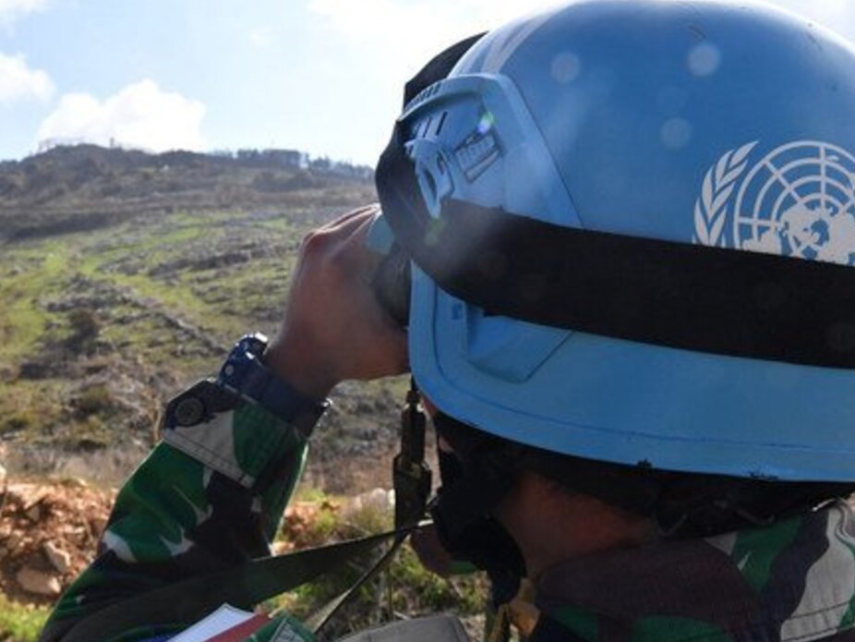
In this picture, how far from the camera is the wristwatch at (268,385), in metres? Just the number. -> 1.022
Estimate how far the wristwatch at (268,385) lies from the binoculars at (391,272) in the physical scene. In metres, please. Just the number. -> 0.127
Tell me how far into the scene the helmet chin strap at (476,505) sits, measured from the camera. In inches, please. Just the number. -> 34.1
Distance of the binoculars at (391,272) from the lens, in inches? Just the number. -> 37.6
